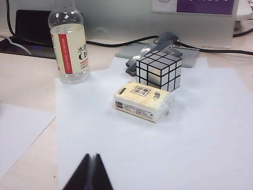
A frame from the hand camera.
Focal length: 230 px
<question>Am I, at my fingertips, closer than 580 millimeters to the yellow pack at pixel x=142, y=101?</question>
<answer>yes</answer>
